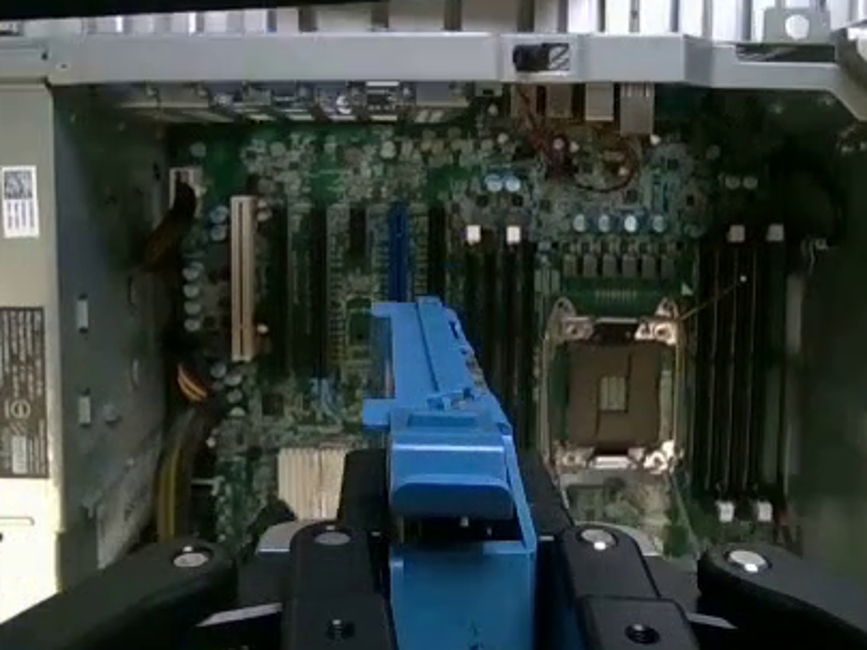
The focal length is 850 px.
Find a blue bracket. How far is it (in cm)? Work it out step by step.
Position in the image: (462, 550)
Opposite edges: (392, 510), (521, 491)
Apparent size = sqrt((521 - 392)^2 + (510 - 491)^2) = 130 px
Real size ≈ 1.9 cm
Distance = focal length * real size / apparent size = 850 * 1.9 / 130 = 12.4 cm
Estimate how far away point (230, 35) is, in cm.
29.6
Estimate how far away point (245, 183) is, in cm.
45.1
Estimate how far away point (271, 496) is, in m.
0.464
